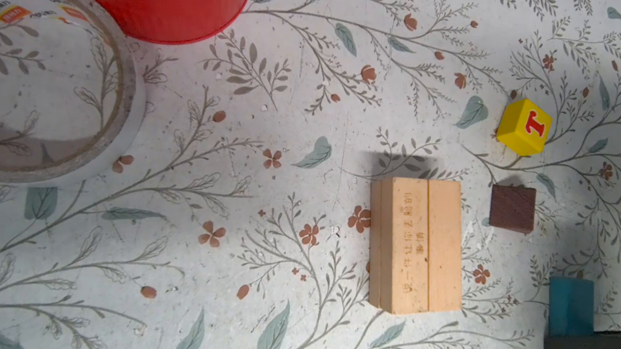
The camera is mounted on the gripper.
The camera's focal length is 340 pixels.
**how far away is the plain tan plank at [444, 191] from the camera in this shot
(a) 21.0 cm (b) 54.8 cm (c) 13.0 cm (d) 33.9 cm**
a

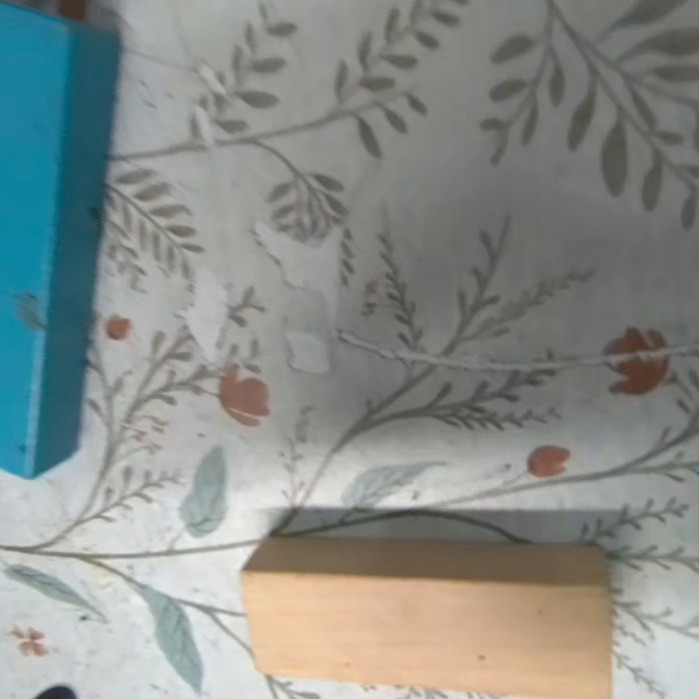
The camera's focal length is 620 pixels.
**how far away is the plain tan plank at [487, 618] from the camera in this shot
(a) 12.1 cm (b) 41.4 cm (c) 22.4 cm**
a

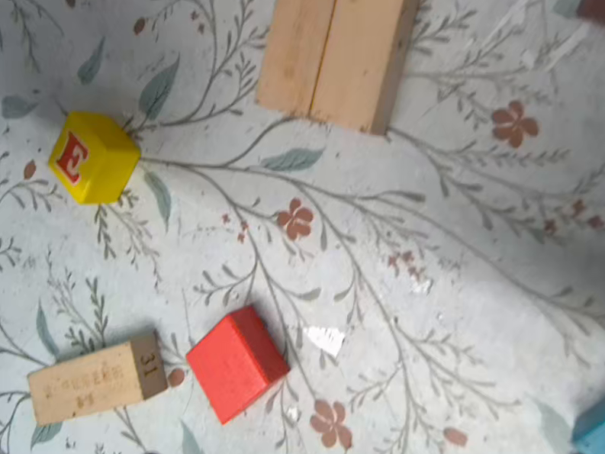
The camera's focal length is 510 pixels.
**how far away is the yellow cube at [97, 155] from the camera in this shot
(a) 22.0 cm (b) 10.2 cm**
a

